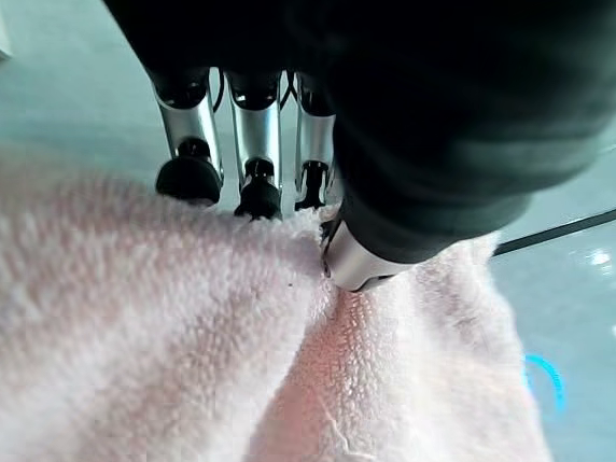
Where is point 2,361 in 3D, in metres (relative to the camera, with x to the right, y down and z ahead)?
(-0.091, 0.039, 0.099)

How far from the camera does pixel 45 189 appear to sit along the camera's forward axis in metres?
0.11

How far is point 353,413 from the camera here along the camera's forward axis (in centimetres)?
9.2

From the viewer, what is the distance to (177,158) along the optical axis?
13.6cm

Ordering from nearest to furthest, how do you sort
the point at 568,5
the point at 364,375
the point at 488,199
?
1. the point at 568,5
2. the point at 488,199
3. the point at 364,375

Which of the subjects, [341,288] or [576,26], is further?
[341,288]

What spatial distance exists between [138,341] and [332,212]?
7.9cm

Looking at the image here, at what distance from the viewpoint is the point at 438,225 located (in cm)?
6.4

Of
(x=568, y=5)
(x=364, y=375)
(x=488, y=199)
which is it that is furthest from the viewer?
(x=364, y=375)

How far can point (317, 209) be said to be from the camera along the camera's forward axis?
12.9 centimetres

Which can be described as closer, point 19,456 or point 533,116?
point 533,116

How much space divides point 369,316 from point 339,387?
2.2 cm

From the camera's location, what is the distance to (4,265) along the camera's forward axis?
0.10 meters

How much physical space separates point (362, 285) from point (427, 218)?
35mm

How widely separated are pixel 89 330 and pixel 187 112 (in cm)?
8.1

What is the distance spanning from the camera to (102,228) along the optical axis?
11.8cm

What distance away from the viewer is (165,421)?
0.10m

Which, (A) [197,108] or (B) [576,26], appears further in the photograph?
(A) [197,108]

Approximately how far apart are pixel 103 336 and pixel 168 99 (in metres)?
0.08

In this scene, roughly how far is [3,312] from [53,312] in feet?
0.04

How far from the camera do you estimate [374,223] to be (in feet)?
0.25

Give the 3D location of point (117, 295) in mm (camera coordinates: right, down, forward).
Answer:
(-64, 22, 114)

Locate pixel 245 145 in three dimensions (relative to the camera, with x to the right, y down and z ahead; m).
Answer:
(-0.027, -0.036, 0.145)
